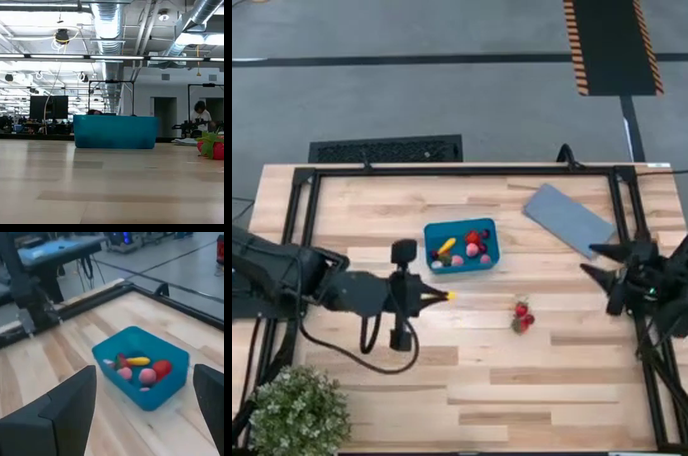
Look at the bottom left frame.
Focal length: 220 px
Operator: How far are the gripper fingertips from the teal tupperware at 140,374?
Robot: 348 mm
